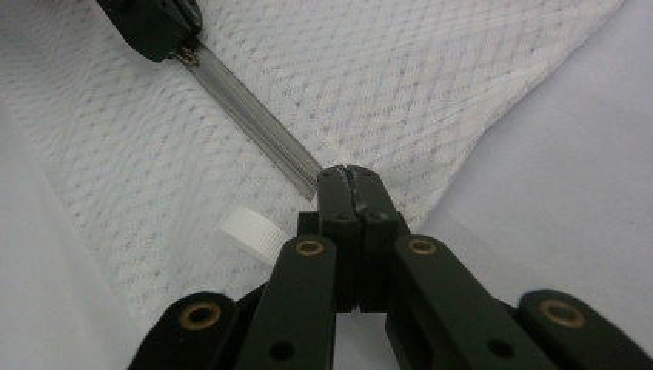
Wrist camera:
Prompt: If you measured straight from point (x=502, y=248) to point (x=493, y=168) with a ruler, what would you get? Roughly is fine. Tell me briefly.
Response: Around 28 millimetres.

Prompt: Tell me the distance from the camera to point (x=542, y=134). Roughly is fine. Tell me briefly.
Response: Looks like 119 millimetres.

Prompt: camera-to-point (x=421, y=108) minus camera-to-point (x=502, y=248)? Roughly is fine. Tell me briefly.
Response: 24 millimetres behind.

Prompt: depth from camera for point (x=633, y=104)
Roughly is fine. Tell me briefly.
Response: Maybe 119 millimetres.

Prompt: Range to point (x=493, y=168)? Roughly is fine. Tell me briefly.
Response: I'd say 115 millimetres.

Prompt: Point (x=575, y=150): more than 200 millimetres from the lens or not?
Response: Nope.

